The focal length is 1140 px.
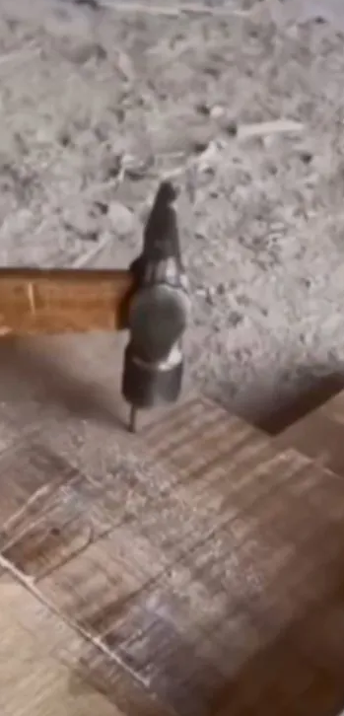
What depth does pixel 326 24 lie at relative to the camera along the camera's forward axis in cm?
330

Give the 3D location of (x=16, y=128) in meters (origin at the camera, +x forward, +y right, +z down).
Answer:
(2.70, -0.37, -0.54)

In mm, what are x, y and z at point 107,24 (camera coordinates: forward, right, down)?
(3165, -178, -924)

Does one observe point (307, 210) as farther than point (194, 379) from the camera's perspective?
Yes

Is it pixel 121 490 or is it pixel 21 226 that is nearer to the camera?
pixel 121 490

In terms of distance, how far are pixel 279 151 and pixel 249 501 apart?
140 cm

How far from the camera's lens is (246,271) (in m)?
2.31

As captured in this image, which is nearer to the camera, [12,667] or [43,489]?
[12,667]

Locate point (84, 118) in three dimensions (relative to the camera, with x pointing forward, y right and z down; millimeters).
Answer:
(2766, -213, -579)

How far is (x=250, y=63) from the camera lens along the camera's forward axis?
3054mm

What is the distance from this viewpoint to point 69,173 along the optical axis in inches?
101

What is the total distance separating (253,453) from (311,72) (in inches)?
68.1

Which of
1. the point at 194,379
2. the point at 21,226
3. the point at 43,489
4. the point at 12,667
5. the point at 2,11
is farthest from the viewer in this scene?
the point at 2,11

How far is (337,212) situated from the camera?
2.53 metres

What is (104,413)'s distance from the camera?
1.64m

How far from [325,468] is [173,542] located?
0.27 meters

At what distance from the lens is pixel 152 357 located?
1.51m

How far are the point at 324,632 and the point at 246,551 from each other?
153 millimetres

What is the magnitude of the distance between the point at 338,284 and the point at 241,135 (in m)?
0.61

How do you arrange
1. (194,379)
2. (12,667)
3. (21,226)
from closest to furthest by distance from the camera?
(12,667) → (194,379) → (21,226)

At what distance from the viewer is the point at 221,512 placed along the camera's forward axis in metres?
1.49

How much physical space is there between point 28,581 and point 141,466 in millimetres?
258

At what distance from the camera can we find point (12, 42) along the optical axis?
9.94 ft
